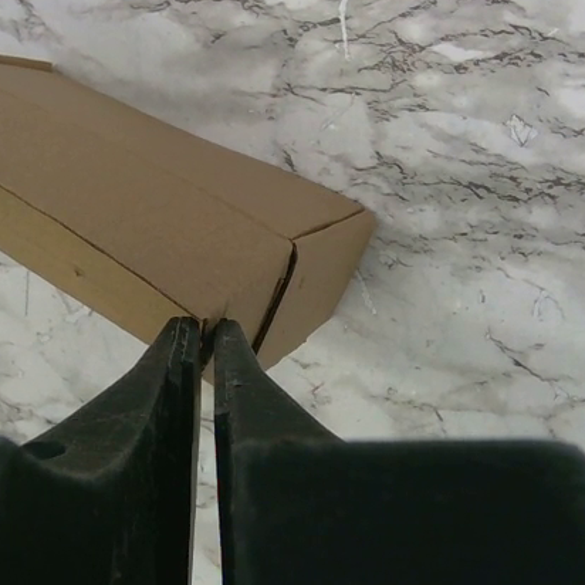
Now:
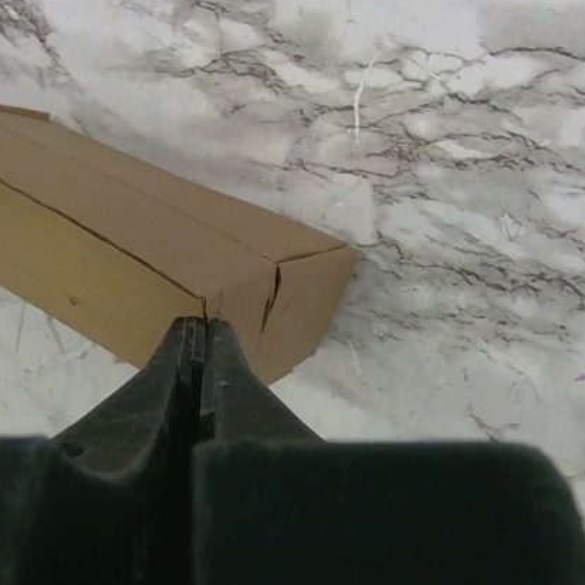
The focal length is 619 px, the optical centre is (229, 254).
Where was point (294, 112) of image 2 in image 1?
[277, 34]
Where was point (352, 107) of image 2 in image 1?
[338, 19]
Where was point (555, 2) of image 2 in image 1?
out of view
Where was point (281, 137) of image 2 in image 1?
[266, 62]
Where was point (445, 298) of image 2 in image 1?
[454, 216]
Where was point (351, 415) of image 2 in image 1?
[365, 350]
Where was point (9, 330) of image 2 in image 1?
[16, 294]
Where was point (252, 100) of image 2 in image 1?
[232, 26]
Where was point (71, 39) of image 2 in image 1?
out of view
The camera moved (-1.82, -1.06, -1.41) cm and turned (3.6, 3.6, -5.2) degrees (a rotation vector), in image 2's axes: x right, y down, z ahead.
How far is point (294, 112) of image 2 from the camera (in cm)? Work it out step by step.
Same point in image 1: (277, 34)
Lens distortion: small
With the camera's turn undone = (277, 34) rotated by (-3.6, -3.6, 5.2) degrees = (255, 81)
Shift in x = 255 − 294 = -39 px
Pixels from centre = 255 − 229 = 26 px
Depth = (focal length × move right − pixels from centre × move ahead) / shift = (619 × (-1.82) − 26 × (-1.41)) / (-39) = (-1126.58 − (-36.66)) / (-39) = -1089.92 / (-39) = 27.9 cm
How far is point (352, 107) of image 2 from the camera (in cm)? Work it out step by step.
Same point in image 1: (338, 19)
Lens distortion: small
With the camera's turn undone = (338, 19) rotated by (-3.6, -3.6, 5.2) degrees = (315, 73)
Shift in x = 315 − 352 = -37 px
Pixels from centre = 315 − 229 = 86 px
Depth = (focal length × move right − pixels from centre × move ahead) / shift = (619 × (-1.82) − 86 × (-1.41)) / (-37) = (-1126.58 − (-121.26)) / (-37) = -1005.32 / (-37) = 27.2 cm
